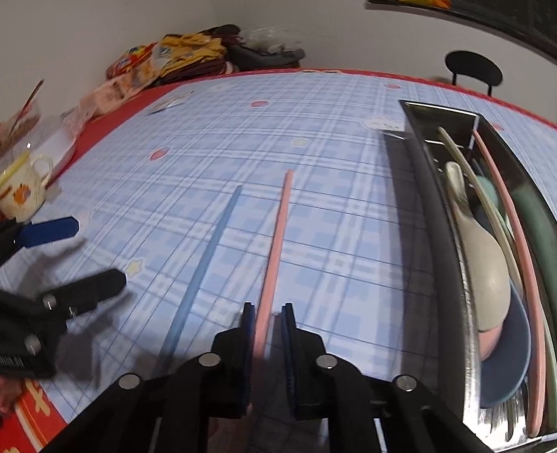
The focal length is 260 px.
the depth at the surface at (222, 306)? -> 14.3 cm.
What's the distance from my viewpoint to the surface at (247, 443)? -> 8.9 cm.
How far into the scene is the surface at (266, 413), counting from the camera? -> 9.9 cm.
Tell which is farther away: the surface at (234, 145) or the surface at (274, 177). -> The surface at (234, 145).
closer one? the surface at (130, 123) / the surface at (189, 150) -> The surface at (189, 150).
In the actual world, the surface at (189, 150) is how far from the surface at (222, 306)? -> 20.8 cm.
